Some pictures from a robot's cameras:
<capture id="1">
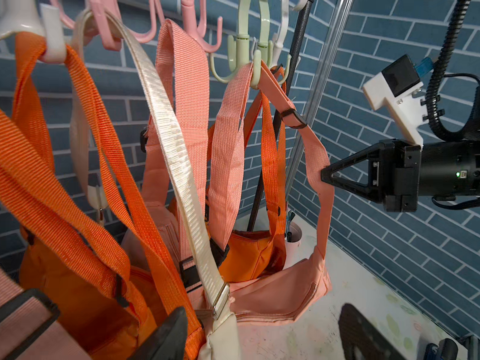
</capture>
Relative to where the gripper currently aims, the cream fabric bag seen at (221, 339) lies 1.9 in left and 6.4 in down.
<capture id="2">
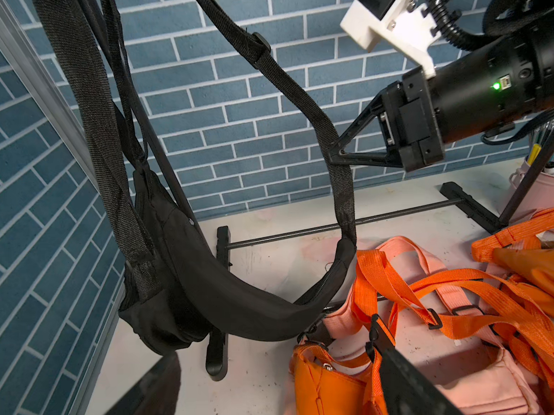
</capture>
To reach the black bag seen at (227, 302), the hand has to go left.
